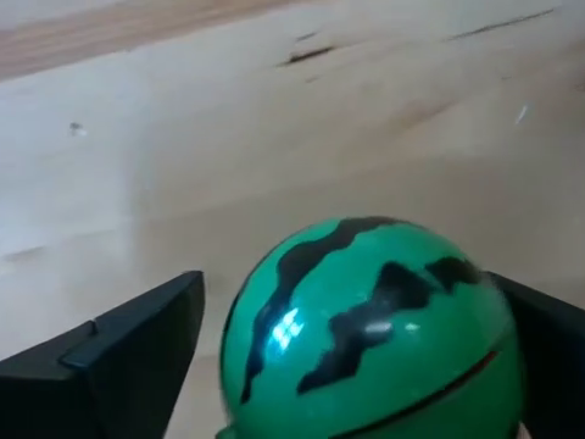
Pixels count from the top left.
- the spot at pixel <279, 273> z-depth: 7.1cm
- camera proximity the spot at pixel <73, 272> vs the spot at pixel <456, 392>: the spot at pixel <456, 392>
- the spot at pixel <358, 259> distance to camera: 6.7cm
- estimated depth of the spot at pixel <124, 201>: 12.0cm
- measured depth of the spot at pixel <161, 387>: 8.3cm
